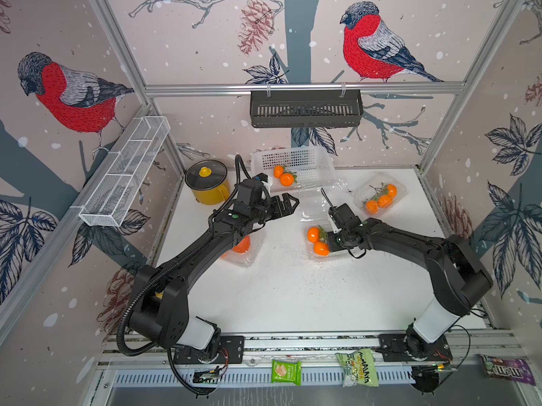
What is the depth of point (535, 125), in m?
0.653
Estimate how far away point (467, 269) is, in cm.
49.7
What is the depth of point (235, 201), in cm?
65.8
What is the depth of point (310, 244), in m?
0.954
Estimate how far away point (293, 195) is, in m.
1.049
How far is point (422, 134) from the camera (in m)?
1.132
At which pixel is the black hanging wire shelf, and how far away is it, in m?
(268, 110), 0.955 m
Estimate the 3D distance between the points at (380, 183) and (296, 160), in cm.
39.7
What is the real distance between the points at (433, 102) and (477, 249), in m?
0.581
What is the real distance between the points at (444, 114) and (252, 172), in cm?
84.0
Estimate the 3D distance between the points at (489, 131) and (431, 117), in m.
0.277
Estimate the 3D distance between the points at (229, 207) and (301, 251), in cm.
39.7
